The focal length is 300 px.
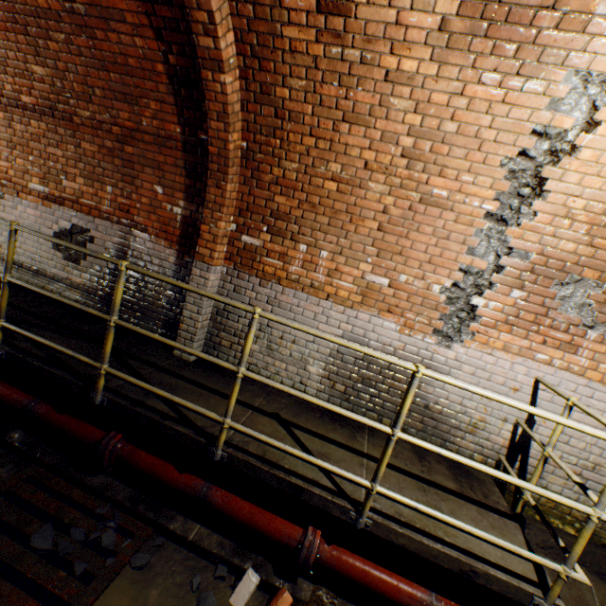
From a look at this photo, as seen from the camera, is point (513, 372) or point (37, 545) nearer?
point (37, 545)

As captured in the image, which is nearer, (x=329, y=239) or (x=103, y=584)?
(x=103, y=584)

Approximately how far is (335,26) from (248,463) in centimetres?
358

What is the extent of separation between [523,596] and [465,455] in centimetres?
140

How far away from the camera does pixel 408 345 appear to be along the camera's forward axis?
11.3 ft

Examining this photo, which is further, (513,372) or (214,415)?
(513,372)

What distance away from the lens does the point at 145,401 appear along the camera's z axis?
2867 millimetres

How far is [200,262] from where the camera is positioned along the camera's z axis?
146 inches

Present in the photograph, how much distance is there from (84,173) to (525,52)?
4987 millimetres

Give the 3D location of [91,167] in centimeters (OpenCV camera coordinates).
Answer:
(-287, -184, 411)

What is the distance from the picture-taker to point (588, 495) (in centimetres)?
215

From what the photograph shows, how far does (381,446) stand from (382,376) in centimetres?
75

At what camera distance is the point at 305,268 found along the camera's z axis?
362 centimetres

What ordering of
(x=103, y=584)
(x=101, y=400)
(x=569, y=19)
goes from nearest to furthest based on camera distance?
1. (x=569, y=19)
2. (x=103, y=584)
3. (x=101, y=400)

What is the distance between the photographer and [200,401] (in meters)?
3.12

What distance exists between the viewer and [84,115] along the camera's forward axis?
386 centimetres

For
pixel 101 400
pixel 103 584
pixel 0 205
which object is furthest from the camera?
pixel 0 205

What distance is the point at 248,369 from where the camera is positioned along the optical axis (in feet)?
13.0

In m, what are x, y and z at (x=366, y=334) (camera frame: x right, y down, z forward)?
(0.75, 0.37, 3.55)

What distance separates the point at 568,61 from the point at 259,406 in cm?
384

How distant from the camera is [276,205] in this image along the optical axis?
3.54 metres

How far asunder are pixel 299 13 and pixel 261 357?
11.1 feet

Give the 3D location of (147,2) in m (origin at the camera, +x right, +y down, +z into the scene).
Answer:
(-1.41, -2.72, 2.74)
